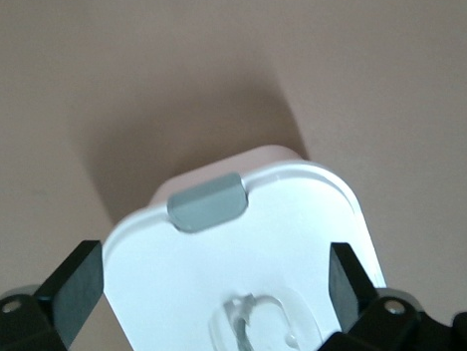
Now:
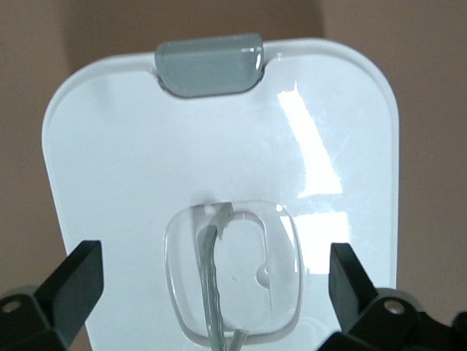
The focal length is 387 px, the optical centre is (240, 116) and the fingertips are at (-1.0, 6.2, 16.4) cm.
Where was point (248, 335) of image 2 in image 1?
out of view
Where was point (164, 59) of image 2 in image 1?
[174, 210]
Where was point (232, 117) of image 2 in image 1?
[234, 235]
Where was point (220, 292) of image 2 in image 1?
out of view
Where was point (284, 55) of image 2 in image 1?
[259, 184]
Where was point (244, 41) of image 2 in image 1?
[227, 182]
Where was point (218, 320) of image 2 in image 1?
out of view
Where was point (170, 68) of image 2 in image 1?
[180, 215]
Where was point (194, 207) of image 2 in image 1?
[224, 305]
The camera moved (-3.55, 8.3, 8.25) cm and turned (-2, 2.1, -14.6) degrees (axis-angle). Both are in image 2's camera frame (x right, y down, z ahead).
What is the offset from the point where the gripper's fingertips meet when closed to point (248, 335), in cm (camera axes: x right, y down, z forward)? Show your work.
In image 1: out of view, so can't triangulate
Depth ≈ 30.1 cm
Right of the camera = (x - centre x) × depth / focal length = (248 - 240) × 30.1 / 387 = 0.6 cm
Down from the camera = (y - centre y) × depth / focal length = (335 - 116) × 30.1 / 387 = 17.0 cm
From the fingertips = (right, down, depth) - fingertips = (0.6, 17.0, 30.1) - (-1.0, 6.2, 16.4) = (1.6, 10.8, 13.7) cm
Would closing now pinch that exact spot? no
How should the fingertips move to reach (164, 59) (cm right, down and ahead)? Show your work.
In image 1: (174, 210)
Lens distortion: small
With the camera's turn undone = (174, 210) rotated by (2, -2.1, 14.6) degrees = (140, 175)
Shift in y = 175 - 59 = 116 px
Pixels from centre = 175 - 116 = 59 px
Depth = (focal length × move down - pixels from centre × move ahead) / shift = (387 × 8.3 - 59 × 8.25) / 116 = (3212.1 - 486.75) / 116 = 2725.35 / 116 = 23.5 cm
Right of the camera = (x - centre x) × depth / focal length = (164 - 240) × 23.5 / 387 = -4.6 cm
Down from the camera = (y - centre y) × depth / focal length = (59 - 116) × 23.5 / 387 = -3.5 cm
From the fingertips = (right, down, depth) - fingertips = (-4.6, -3.5, 23.5) - (-1.0, 6.2, 16.4) = (-3.6, -9.7, 7.1) cm
Would closing now pinch that exact spot? no
